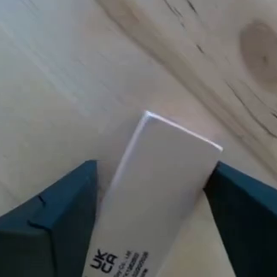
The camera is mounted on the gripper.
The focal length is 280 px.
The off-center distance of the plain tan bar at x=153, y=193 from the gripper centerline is 0.3cm left.
